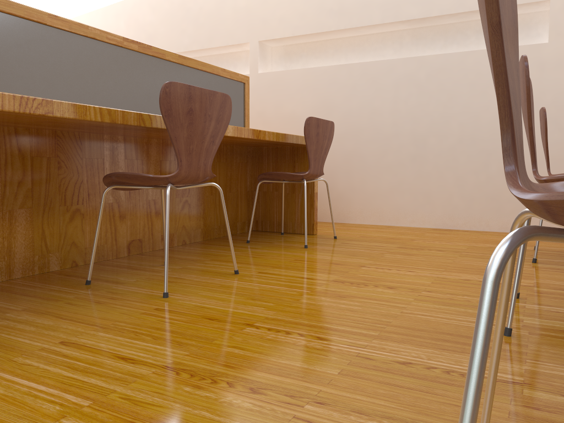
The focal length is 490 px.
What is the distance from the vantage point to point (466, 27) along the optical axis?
347 cm

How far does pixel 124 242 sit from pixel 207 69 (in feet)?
3.78

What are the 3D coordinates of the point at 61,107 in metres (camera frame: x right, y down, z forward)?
(-0.65, -0.31, 1.44)

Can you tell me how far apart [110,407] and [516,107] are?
2.52ft

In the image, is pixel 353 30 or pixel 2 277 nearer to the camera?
pixel 2 277

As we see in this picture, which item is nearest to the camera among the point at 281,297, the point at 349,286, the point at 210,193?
the point at 281,297

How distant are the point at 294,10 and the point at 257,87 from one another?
668mm

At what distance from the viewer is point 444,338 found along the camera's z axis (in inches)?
46.7

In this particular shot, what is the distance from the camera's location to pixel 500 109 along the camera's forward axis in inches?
15.5

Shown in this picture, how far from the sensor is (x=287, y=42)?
4060 millimetres

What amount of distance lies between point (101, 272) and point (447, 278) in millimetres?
1346

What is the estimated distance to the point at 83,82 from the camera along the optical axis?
2092 mm

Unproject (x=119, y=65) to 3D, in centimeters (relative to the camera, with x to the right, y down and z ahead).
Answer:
(-75, -67, 226)

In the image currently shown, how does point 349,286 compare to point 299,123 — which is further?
point 299,123

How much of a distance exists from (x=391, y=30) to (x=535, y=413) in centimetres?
339

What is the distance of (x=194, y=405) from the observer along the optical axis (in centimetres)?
84

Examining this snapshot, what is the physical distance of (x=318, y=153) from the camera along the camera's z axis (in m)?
2.68

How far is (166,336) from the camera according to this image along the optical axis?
1190 millimetres

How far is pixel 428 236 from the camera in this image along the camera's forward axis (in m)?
3.03

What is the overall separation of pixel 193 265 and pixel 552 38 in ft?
8.62

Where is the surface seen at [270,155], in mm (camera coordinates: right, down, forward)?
(-77, -367, 3179)

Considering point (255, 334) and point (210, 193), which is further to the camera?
point (210, 193)

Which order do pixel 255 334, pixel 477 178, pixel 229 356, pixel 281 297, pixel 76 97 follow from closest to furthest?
pixel 229 356 < pixel 255 334 < pixel 281 297 < pixel 76 97 < pixel 477 178
